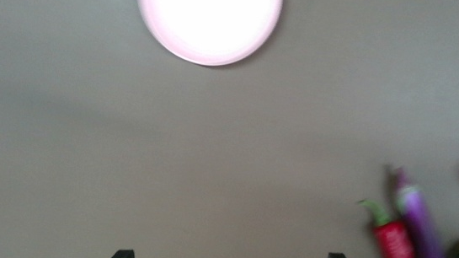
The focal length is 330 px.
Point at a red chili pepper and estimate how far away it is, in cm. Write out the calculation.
Location: (390, 232)
Edges: (380, 247), (408, 236)
Size in pixels = √((408 - 380)² + (247 - 236)²) = 30 px
Physical size ≈ 4.7 cm
Distance from the camera = focal length × physical size / size in pixels = 330 × 4.7 / 30 = 51.7 cm
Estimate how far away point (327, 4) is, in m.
0.476
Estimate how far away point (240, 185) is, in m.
0.538
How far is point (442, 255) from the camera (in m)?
0.554
